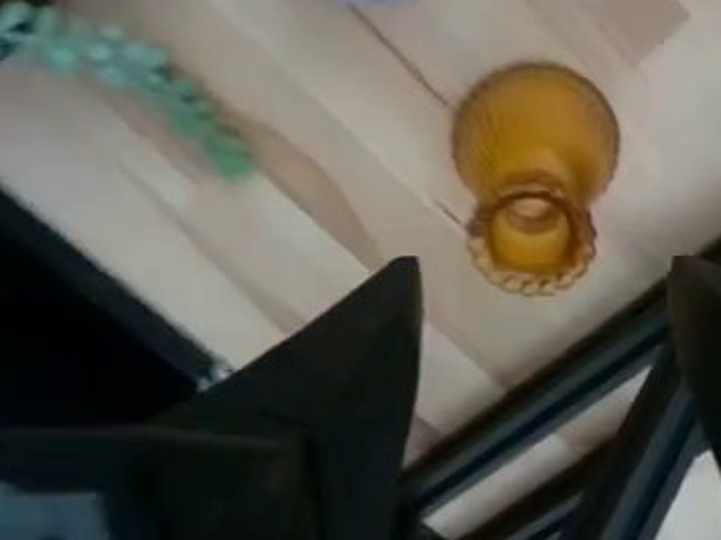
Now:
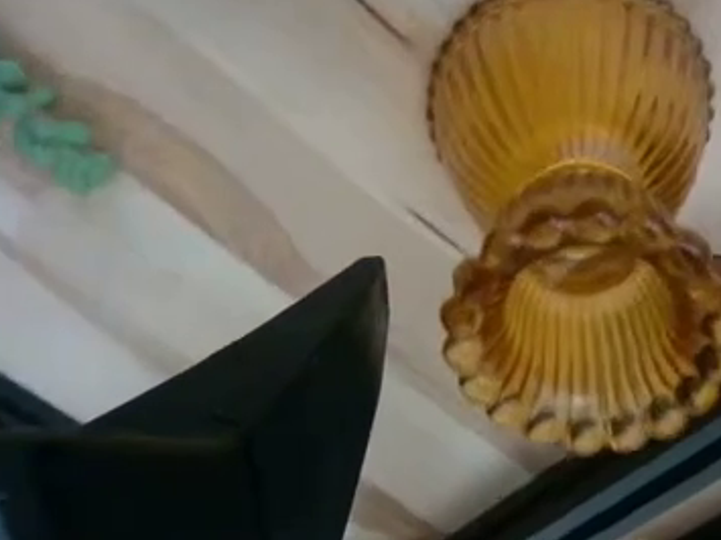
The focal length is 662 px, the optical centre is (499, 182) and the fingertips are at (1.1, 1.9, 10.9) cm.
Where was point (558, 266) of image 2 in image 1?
[518, 218]
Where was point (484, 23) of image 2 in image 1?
[488, 92]
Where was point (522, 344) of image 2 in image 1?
[501, 250]
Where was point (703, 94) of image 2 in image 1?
[611, 138]
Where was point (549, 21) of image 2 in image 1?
[525, 94]
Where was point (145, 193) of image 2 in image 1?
[269, 184]
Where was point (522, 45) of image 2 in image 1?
[509, 105]
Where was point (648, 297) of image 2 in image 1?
[561, 238]
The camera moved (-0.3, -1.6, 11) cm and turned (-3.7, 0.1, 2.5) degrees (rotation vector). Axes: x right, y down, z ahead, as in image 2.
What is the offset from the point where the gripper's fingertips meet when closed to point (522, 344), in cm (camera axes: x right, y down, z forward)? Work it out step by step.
Match in image 1: (501, 250)
Lens distortion: small
With the camera's turn undone = (501, 250) rotated by (3.7, -0.1, -2.5) degrees = (502, 207)
Disparity in y = 207 - 344 = -137 px
Pixels from centre = 207 - 182 = 25 px
Depth = (focal length · move down - pixels from centre · move ahead) / disparity = (662 · (-1.6) - 25 · 11) / (-137) = (-1059.2 - 275) / (-137) = -1334.2 / (-137) = 9.7 cm
Right of the camera = (x - centre x) · depth / focal length = (522 - 499) · 9.7 / 662 = 0.3 cm
Down from the camera = (y - centre y) · depth / focal length = (344 - 182) · 9.7 / 662 = 2.4 cm
Offset = (right, down, depth) - fingertips = (0.3, 2.4, 9.7) - (1.1, 1.9, 10.9) = (-0.8, 0.5, -1.2) cm
If I closed now, would that point be between the fingertips? yes
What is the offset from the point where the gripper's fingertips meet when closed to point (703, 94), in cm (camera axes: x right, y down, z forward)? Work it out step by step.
Match in image 1: (611, 138)
Lens distortion: small
With the camera's turn undone = (611, 138) rotated by (3.7, -0.1, -2.5) degrees = (608, 90)
Disparity in x = 608 - 703 = -95 px
Pixels from centre = 608 - 499 = 109 px
Depth = (focal length · move right - pixels from centre · move ahead) / disparity = (662 · (-0.3) - 109 · 11) / (-95) = (-198.6 - 1199) / (-95) = -1397.6 / (-95) = 14.7 cm
Right of the camera = (x - centre x) · depth / focal length = (703 - 499) · 14.7 / 662 = 4.5 cm
Down from the camera = (y - centre y) · depth / focal length = (94 - 182) · 14.7 / 662 = -2.0 cm
Offset = (right, down, depth) - fingertips = (4.5, -2.0, 14.7) - (1.1, 1.9, 10.9) = (3.4, -3.9, 3.8) cm
If I closed now, would that point be between the fingertips? no
